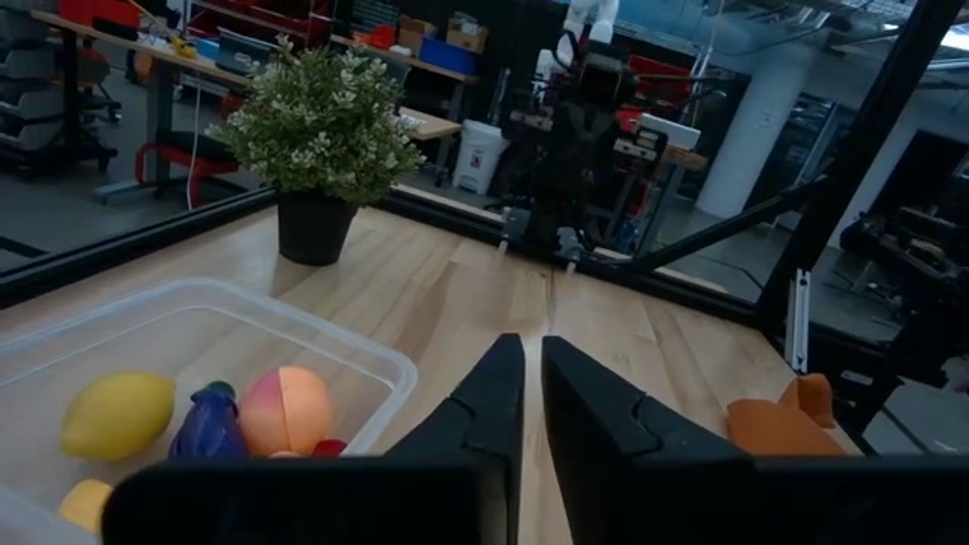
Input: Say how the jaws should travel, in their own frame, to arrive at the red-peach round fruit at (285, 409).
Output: The fingertips will meet the red-peach round fruit at (285, 409) after a gripper-frame move of 121 mm to the left, 103 mm down and 129 mm forward.
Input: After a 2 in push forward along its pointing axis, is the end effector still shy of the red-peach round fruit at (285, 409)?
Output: Yes.
